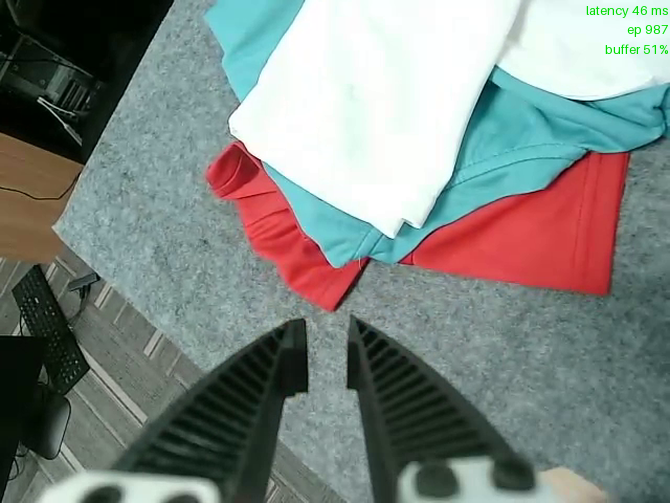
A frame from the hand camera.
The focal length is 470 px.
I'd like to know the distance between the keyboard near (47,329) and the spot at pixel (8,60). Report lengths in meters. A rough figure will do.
0.72 meters
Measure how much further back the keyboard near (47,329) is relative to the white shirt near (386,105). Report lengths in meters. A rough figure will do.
1.05 meters
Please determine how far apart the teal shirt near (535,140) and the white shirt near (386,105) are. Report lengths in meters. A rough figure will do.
0.08 meters
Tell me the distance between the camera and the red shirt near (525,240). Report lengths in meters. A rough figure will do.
0.27 meters
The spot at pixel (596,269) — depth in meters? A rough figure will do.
0.25 meters
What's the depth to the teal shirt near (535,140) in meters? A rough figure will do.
0.26 meters
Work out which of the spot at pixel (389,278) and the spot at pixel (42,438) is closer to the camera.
The spot at pixel (389,278)
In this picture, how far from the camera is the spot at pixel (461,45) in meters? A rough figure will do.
0.26 meters
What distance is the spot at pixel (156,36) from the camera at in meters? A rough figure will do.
0.42 meters
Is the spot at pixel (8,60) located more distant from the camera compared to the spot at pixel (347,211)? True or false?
True
